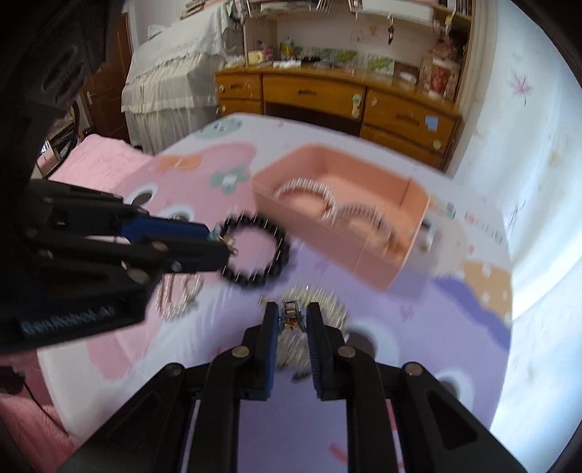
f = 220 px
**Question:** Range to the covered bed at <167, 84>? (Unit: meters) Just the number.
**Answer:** 0.959

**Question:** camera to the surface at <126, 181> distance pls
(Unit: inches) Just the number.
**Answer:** 13.3

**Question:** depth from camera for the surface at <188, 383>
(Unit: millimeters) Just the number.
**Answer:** 62

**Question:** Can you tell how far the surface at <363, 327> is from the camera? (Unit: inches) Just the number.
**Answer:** 7.0

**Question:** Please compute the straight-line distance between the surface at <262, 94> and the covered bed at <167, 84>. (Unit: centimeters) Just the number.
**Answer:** 74.0

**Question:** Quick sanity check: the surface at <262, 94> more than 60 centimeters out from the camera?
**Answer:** Yes.

